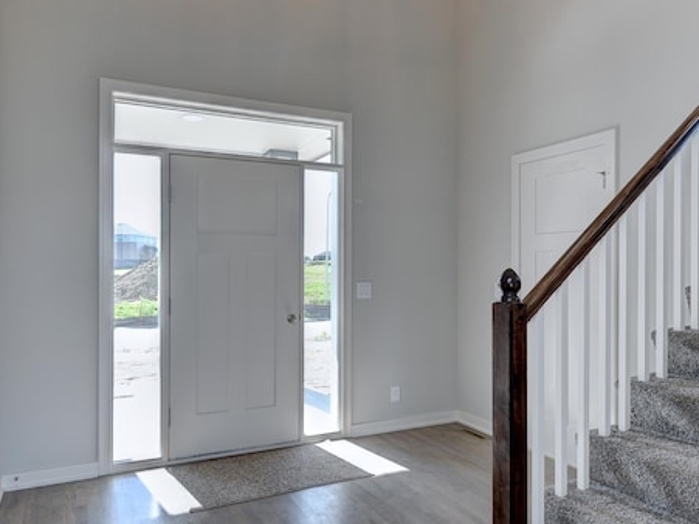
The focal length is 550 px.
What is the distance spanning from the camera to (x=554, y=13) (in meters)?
3.87

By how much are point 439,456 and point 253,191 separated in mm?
2305

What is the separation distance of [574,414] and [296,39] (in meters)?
3.35

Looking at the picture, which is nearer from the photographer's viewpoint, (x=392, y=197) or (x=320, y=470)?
(x=320, y=470)

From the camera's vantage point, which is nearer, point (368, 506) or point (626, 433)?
point (626, 433)

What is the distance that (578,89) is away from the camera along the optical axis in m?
3.69

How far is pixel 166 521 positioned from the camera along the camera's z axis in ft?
9.41

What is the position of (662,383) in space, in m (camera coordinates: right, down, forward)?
(1.31, 0.51, 2.30)

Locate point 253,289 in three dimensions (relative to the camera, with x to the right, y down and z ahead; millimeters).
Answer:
(-696, 197, 3993)

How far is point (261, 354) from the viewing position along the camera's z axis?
158 inches

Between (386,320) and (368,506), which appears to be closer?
(368,506)

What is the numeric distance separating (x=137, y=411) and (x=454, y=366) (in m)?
2.56

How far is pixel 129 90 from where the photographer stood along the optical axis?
11.8 feet

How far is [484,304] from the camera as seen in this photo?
444 cm

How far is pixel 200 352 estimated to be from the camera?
380 cm

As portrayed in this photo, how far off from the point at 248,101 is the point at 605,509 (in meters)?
3.28

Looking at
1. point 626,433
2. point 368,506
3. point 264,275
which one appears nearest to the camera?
point 626,433

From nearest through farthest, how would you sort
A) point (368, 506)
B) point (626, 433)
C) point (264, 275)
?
1. point (626, 433)
2. point (368, 506)
3. point (264, 275)

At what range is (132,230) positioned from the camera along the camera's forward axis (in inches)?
144

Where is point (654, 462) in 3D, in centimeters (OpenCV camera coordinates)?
(108, 71, 194)

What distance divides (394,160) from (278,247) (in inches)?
48.0

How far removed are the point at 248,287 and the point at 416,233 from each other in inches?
58.3

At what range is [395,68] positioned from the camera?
14.8 feet
